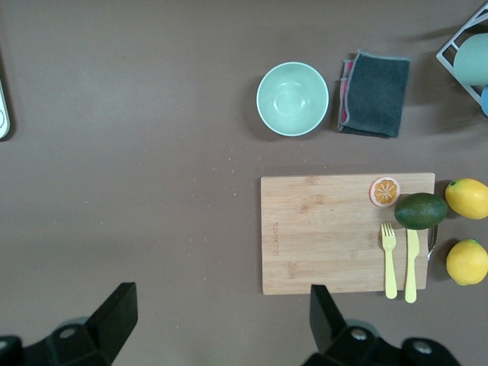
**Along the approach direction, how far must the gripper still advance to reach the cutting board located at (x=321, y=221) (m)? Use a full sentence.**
Counting only the direction the gripper points, the cutting board located at (x=321, y=221) is ahead of the jaw tips by 0.39 m.

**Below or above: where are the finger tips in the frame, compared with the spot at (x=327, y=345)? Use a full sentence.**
The finger tips appear above the spot at (x=327, y=345) in the frame.

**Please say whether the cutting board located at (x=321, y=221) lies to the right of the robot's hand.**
Yes

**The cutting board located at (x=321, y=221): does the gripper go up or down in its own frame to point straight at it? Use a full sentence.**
To aim directly at the cutting board located at (x=321, y=221), the end effector must shift, in its own frame, down.

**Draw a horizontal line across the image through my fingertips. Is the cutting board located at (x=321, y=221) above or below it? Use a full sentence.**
The cutting board located at (x=321, y=221) appears above the fingertips in the image.

